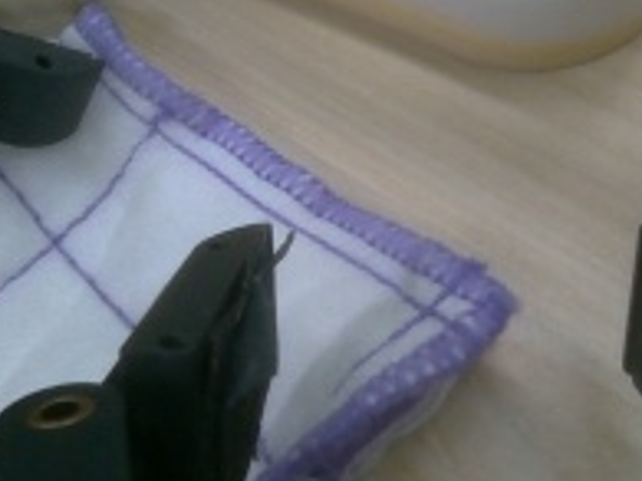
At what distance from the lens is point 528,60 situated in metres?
0.151

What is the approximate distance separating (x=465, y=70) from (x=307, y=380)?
82 millimetres

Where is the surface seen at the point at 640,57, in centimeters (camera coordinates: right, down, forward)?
(7.0, -4.0, 15.1)

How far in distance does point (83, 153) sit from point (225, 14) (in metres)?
0.050

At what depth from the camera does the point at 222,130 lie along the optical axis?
0.505ft

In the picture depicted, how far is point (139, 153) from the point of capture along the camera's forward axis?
15.8 centimetres

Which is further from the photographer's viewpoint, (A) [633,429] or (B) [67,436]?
(A) [633,429]

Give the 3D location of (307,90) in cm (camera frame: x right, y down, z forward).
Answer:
(-0.3, -3.5, 16.6)

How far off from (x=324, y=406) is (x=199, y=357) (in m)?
0.047

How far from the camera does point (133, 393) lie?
69 millimetres

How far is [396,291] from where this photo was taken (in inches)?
5.24

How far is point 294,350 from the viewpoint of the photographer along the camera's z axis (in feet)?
0.387

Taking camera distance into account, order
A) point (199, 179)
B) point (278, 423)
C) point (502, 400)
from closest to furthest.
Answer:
point (278, 423) < point (502, 400) < point (199, 179)

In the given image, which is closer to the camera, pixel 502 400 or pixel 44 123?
pixel 502 400

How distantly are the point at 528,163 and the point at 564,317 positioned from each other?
0.034 m

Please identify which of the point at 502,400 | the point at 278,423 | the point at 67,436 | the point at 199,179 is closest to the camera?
the point at 67,436

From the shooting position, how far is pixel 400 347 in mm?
127

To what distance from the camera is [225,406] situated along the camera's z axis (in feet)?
0.251

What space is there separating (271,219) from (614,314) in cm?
6.9

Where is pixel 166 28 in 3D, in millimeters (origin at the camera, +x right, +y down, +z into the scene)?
(-38, -53, 182)

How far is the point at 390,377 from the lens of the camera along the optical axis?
0.322 feet

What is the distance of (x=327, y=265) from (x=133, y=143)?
54mm
